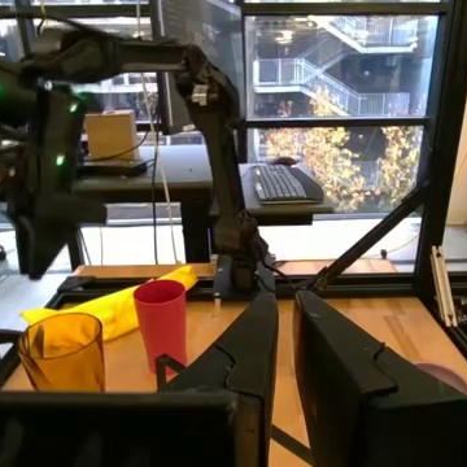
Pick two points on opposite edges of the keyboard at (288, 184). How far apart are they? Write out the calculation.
Actual size ≈ 20.9 cm
Edges: (254, 184), (318, 184)
Size in the image = 318 − 254 = 64 px
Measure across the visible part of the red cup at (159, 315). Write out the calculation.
Actual size ≈ 11.0 cm
Edges: (159, 280), (160, 354)
Size in the image = √((160 − 159)² + (354 − 280)²) = 74 px
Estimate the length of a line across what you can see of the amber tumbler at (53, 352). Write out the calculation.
Actual size ≈ 8.8 cm
Edges: (18, 352), (101, 352)
Size in the image = 101 − 18 = 83 px
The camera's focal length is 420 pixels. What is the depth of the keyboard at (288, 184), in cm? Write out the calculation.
Depth = focal length × actual size / size in the image = 420 × 20.9 / 64 = 137.2 cm
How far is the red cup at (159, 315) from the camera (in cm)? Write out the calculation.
Depth = focal length × actual size / size in the image = 420 × 11.0 / 74 = 62.4 cm
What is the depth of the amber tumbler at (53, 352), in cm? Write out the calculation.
Depth = focal length × actual size / size in the image = 420 × 8.8 / 83 = 44.5 cm
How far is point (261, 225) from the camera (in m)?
1.242
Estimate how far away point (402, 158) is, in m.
3.501
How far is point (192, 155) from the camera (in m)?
1.512
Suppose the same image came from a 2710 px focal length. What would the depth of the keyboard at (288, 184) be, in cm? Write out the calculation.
Depth = focal length × actual size / size in the image = 2710 × 20.9 / 64 = 885.0 cm
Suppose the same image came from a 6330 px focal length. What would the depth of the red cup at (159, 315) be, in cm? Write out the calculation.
Depth = focal length × actual size / size in the image = 6330 × 11.0 / 74 = 940.9 cm
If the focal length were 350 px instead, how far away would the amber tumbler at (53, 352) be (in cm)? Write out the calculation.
Depth = focal length × actual size / size in the image = 350 × 8.8 / 83 = 37.1 cm
